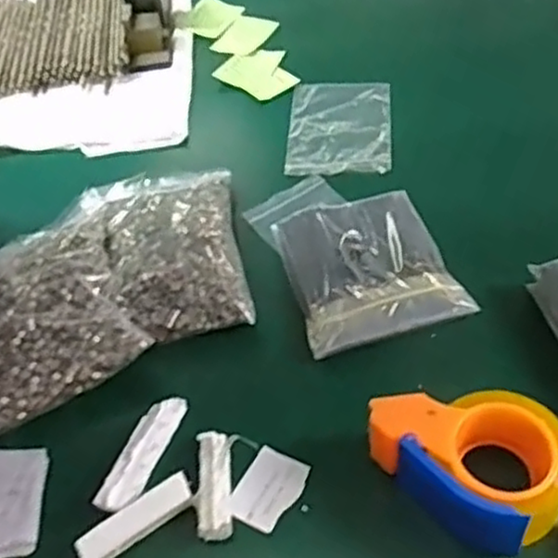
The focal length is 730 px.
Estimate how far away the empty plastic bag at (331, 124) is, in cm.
87.9
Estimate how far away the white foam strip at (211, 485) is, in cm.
54.7
